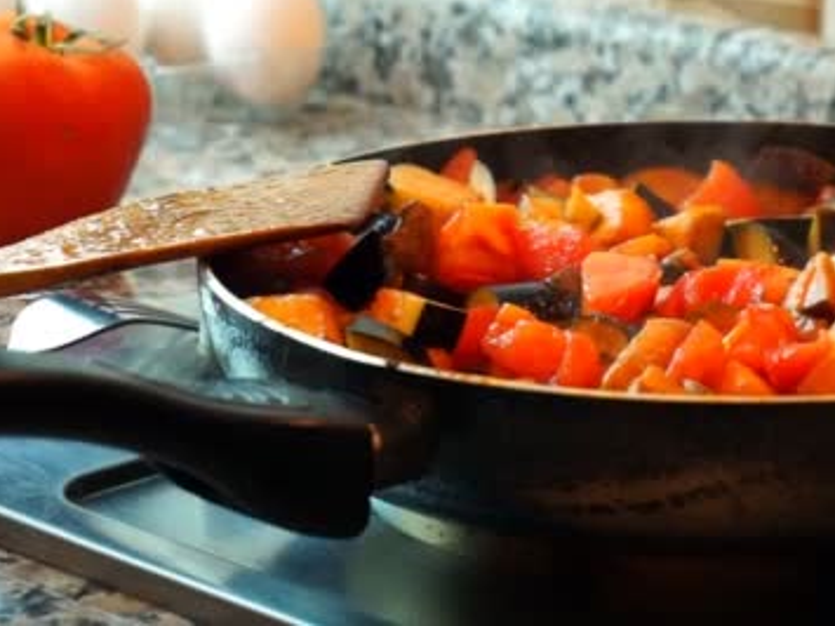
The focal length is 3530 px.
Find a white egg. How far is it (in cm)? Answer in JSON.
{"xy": [264, 27], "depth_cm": 126.0}
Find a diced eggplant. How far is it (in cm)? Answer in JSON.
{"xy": [535, 295], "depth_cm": 90.5}
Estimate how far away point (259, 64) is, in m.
1.269
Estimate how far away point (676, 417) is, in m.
0.794
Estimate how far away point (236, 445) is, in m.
0.792
